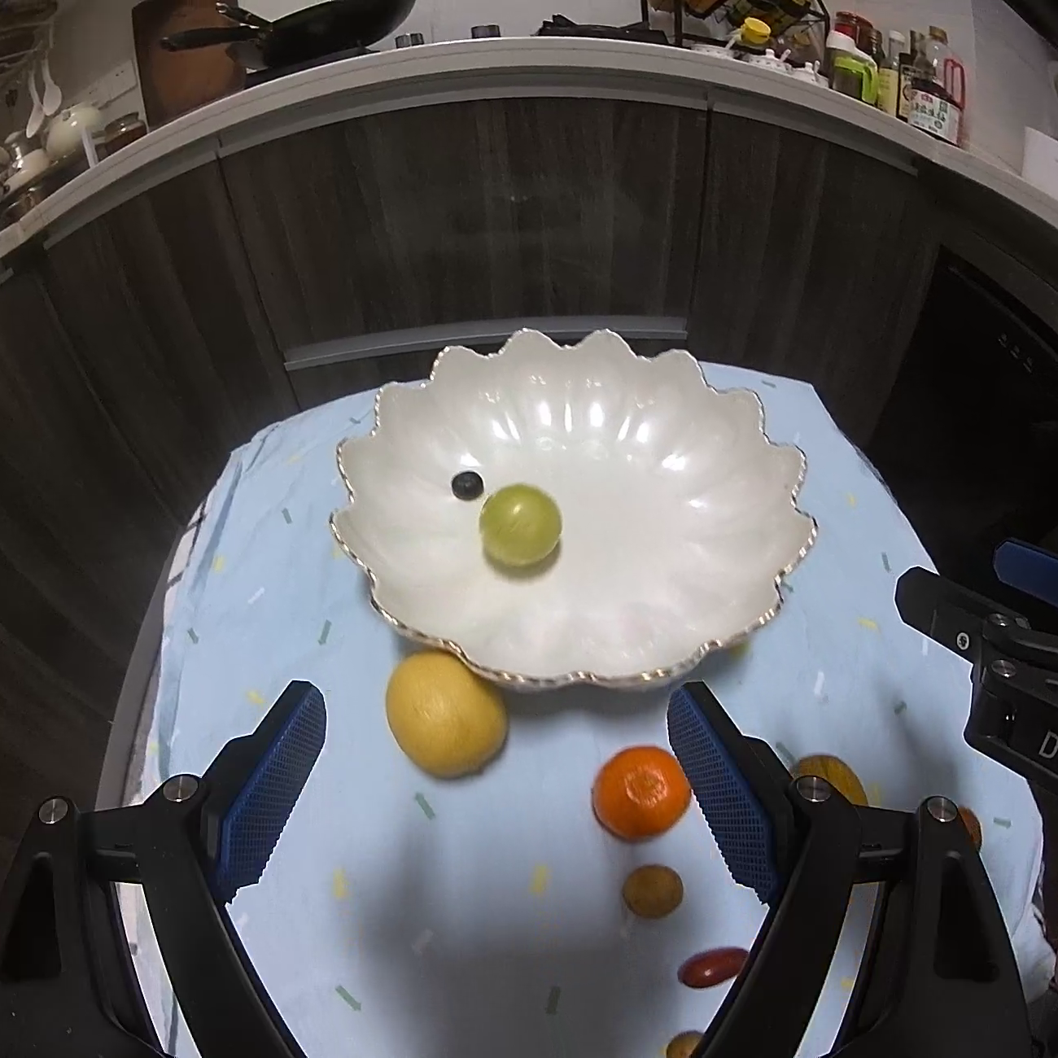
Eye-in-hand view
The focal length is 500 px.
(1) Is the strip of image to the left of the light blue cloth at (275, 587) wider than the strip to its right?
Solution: No.
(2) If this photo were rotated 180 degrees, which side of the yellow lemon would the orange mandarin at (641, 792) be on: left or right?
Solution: Left.
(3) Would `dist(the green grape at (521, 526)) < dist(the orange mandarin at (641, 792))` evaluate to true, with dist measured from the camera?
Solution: No.
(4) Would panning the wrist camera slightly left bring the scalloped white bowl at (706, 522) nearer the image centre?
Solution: No.
